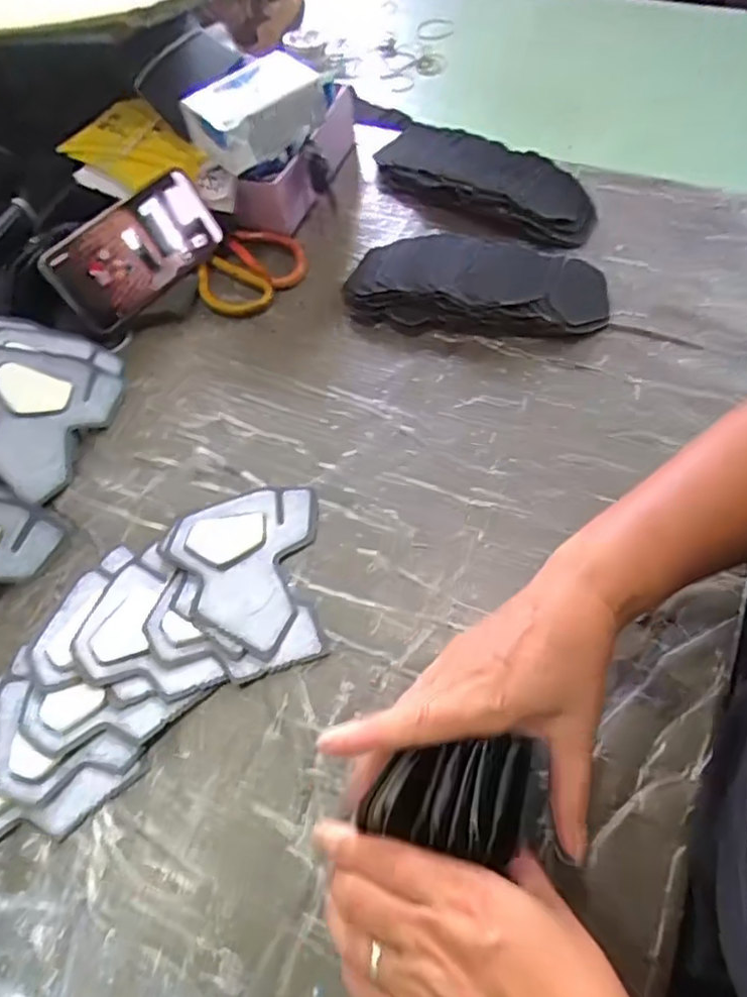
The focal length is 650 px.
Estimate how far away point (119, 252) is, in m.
0.579
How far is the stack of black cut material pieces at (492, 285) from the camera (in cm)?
56.7
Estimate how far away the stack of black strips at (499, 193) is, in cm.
63.7
